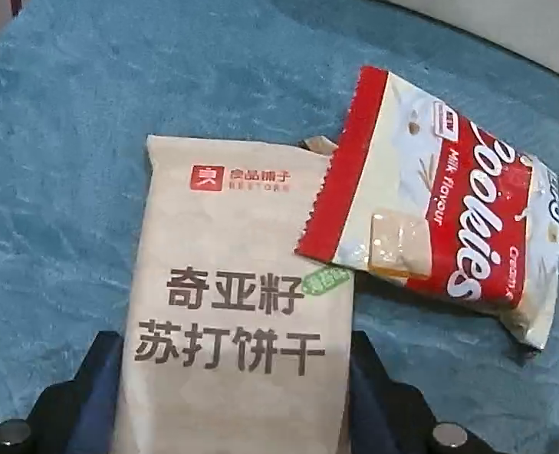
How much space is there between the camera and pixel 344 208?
0.120 metres

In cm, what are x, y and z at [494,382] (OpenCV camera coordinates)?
(6.5, 4.5, 12.4)

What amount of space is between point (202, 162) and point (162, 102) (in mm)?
38

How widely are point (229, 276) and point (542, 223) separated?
3.72 inches

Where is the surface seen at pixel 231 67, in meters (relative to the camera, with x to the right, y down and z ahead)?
(-0.017, -0.058, 0.163)

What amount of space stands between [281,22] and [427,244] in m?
0.110

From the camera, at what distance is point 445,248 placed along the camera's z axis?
0.380ft

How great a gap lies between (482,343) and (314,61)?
0.113 m

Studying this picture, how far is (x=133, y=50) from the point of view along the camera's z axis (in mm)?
163

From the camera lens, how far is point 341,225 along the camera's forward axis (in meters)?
0.118

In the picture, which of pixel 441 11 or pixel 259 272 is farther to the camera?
pixel 441 11

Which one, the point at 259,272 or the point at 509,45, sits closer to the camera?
the point at 259,272

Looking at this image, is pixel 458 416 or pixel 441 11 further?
pixel 441 11

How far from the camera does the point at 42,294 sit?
0.122 m

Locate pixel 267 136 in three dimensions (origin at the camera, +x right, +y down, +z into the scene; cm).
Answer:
(-0.4, -2.9, 15.1)

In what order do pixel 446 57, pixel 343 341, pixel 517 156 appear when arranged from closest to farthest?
pixel 343 341, pixel 517 156, pixel 446 57

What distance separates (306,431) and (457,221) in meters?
0.065

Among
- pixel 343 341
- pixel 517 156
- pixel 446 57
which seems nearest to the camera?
pixel 343 341

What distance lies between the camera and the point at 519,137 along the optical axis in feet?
0.536

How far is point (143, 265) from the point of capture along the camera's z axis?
117 mm

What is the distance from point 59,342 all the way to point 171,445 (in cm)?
4.5

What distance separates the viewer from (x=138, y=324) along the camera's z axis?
10.9 cm

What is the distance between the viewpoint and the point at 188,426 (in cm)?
10.0
